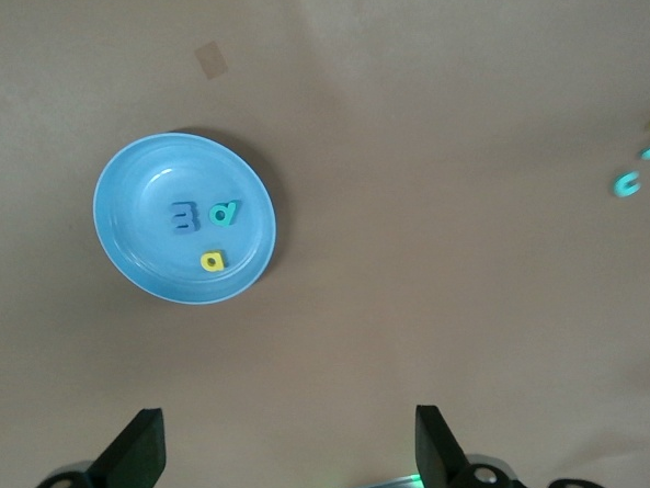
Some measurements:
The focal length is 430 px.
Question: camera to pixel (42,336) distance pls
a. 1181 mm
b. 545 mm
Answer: b

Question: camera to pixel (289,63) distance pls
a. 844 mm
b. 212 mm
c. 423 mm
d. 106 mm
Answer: c

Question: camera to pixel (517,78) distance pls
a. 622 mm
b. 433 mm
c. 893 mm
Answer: b

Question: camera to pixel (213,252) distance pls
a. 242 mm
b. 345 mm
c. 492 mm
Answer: c

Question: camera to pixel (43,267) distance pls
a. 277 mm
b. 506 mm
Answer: b

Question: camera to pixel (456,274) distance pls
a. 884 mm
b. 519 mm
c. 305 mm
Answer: b

